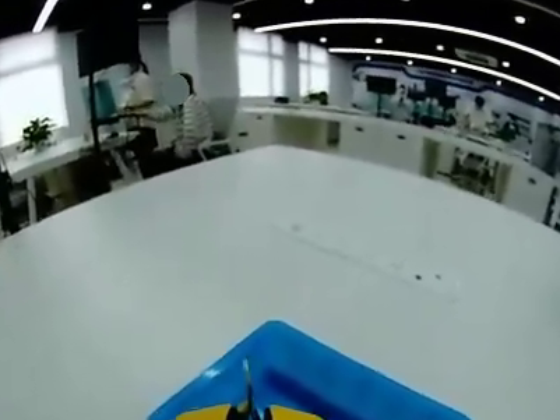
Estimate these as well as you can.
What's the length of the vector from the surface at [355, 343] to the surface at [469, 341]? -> 135 mm
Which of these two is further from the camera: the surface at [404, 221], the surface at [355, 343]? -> the surface at [404, 221]
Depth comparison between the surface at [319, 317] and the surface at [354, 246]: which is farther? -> the surface at [354, 246]
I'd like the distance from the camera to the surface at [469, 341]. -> 245 mm
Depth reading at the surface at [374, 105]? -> 5023 mm
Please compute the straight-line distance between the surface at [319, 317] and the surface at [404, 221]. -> 313 mm
